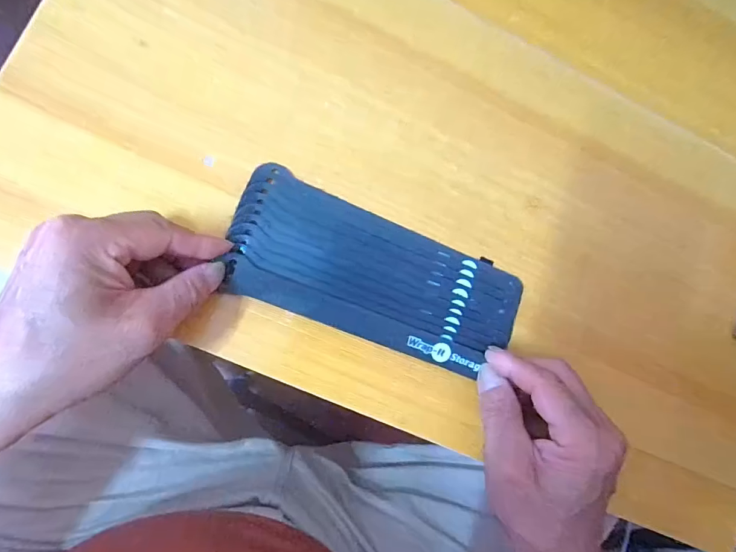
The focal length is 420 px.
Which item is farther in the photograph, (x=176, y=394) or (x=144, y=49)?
(x=176, y=394)

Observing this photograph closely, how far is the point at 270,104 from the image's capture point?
11.20 inches

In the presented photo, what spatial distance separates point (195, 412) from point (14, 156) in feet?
0.755

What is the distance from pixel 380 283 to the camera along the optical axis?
27.9 cm

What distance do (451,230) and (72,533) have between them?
343mm

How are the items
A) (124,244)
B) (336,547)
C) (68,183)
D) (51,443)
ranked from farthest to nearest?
(336,547)
(51,443)
(68,183)
(124,244)

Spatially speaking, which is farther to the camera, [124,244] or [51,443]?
[51,443]

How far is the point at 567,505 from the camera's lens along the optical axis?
22.1 centimetres

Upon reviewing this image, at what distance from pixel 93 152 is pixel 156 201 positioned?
4.8 centimetres

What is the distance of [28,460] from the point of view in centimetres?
29.3

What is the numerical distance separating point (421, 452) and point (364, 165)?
296 millimetres

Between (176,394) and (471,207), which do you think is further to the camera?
(176,394)

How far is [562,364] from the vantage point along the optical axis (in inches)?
10.25

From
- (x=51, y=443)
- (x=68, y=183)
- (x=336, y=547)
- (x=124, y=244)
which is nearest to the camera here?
(x=124, y=244)

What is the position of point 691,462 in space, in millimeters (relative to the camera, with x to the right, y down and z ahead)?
(288, 166, 370)

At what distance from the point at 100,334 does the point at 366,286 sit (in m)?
0.151

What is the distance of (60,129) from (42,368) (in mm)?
159

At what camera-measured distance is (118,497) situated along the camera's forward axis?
316mm

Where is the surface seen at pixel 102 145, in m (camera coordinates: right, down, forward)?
(-0.168, -0.082, 0.265)

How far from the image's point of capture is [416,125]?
0.967 ft

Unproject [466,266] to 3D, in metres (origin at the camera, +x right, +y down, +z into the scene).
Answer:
(0.069, -0.007, 0.293)

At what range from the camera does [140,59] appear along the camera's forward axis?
274 mm

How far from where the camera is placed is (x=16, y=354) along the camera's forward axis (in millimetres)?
181
